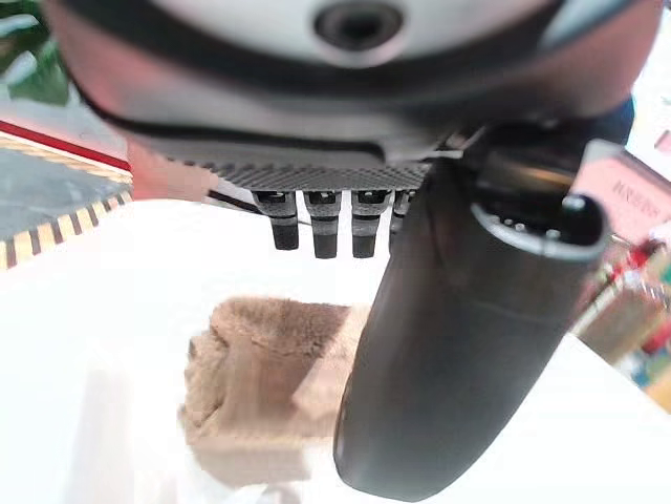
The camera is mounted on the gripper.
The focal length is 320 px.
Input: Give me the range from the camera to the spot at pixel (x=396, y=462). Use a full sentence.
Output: The camera is separated from the spot at pixel (x=396, y=462) by 80 mm.
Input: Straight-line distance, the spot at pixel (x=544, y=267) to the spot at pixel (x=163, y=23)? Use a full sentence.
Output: The vector from the spot at pixel (x=544, y=267) to the spot at pixel (x=163, y=23) has a length of 64 mm.
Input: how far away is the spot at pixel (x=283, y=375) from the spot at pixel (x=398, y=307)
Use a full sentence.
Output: The actual distance between the spot at pixel (x=398, y=307) and the spot at pixel (x=283, y=375) is close to 108 mm.
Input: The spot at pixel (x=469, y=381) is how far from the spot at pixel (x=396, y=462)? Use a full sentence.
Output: The 3D distance between the spot at pixel (x=396, y=462) and the spot at pixel (x=469, y=381) comes to 33 mm.
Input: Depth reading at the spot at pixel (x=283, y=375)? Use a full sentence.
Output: Measured from the camera, the spot at pixel (x=283, y=375) is 154 mm away.
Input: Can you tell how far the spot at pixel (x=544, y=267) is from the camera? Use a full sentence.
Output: The spot at pixel (x=544, y=267) sits 50 mm from the camera.
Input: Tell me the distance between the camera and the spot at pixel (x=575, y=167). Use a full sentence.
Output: The camera is separated from the spot at pixel (x=575, y=167) by 55 mm.
